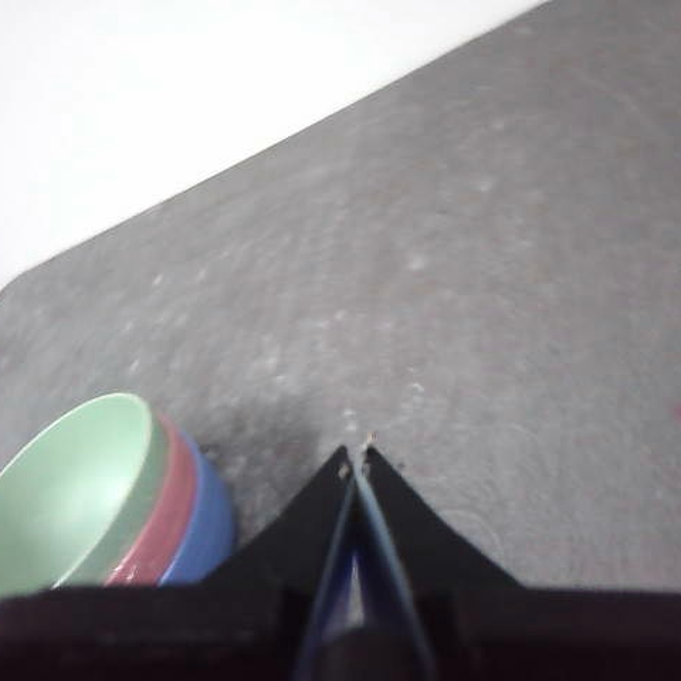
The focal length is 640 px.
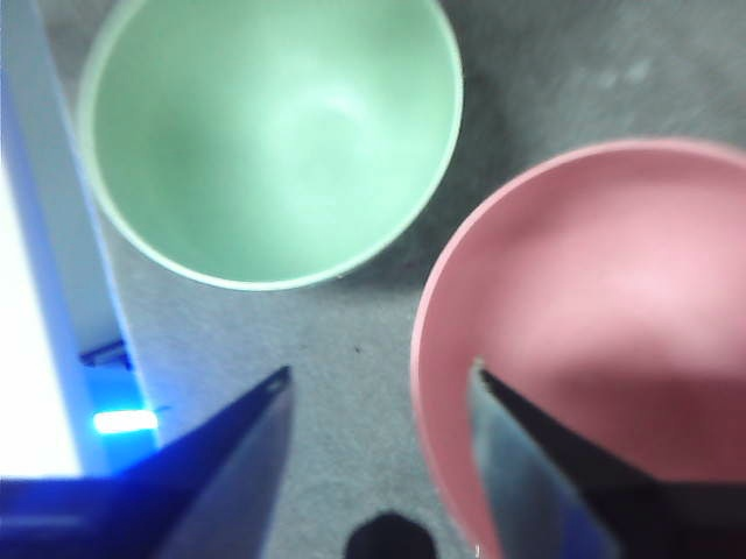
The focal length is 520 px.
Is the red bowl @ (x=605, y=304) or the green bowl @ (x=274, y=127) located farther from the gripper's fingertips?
the green bowl
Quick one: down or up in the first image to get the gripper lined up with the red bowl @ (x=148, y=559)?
down
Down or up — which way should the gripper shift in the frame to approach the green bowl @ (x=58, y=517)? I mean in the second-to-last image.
down
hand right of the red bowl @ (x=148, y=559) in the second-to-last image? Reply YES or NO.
YES
